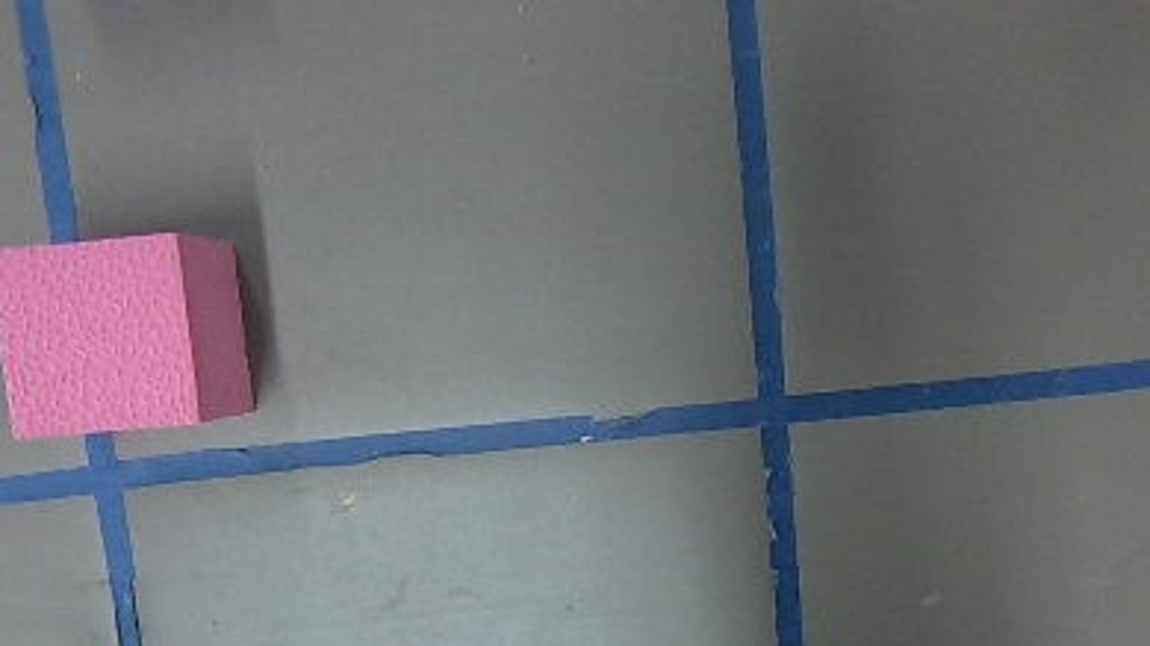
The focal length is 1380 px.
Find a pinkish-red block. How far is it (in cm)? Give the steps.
Location: (119, 328)
Opposite edges: (1, 345), (239, 324)
Span in pixels = √((239 - 1)² + (345 - 324)²) = 239 px
Real span ≈ 7.4 cm
Depth = focal length × real span / span in pixels = 1380 × 7.4 / 239 = 42.7 cm
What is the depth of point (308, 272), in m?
0.480
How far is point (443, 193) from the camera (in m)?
0.475
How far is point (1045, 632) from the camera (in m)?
0.497
